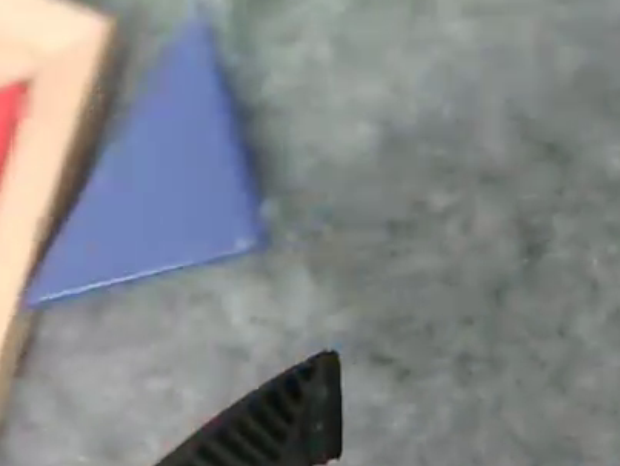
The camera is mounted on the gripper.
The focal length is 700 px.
<question>What is the depth value of the purple triangle at x=159, y=180? In centimetres, please. Just the number.</question>
<answer>14.2</answer>
<question>Does the spot at x=482, y=233 lie beyond 9.6 centimeters of the camera? Return a boolean.</question>
<answer>True</answer>
<question>Given 30 centimeters, is the spot at x=94, y=176 nearer the camera than that? Return a boolean.</question>
<answer>True</answer>
